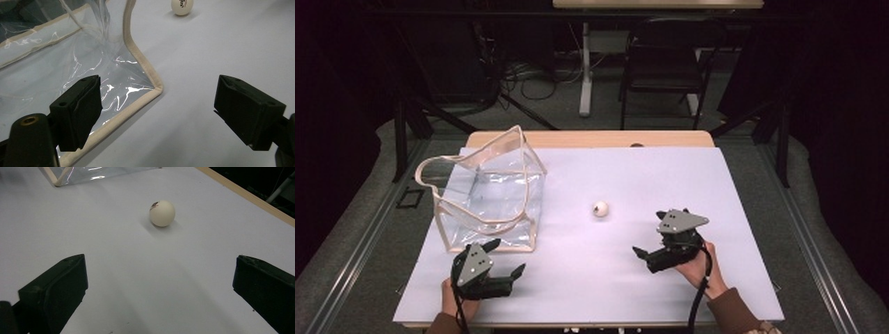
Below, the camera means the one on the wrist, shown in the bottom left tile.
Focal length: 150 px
Q: What's the camera's distance to the bench near (115, 271) in mm? A rough figure will do. Write numbers in words.
A: One hundred eighty-two millimetres.
Q: What's the camera's distance to the ball near (161, 212) in mm? A rough figure will do. Write numbers in words.
A: Two hundred sixteen millimetres.
Q: What's the camera's distance to the spot at (223, 278) in mm? A rough figure will do. Write numbers in words.
A: One hundred ninety-nine millimetres.
Q: What's the camera's distance to the spot at (247, 237) in mm? A rough figure will do. Write numbers in words.
A: Two hundred fifty-nine millimetres.
Q: What's the camera's distance to the spot at (91, 300) in mm? A rough figure will do. Write numbers in words.
A: One hundred fifty-seven millimetres.
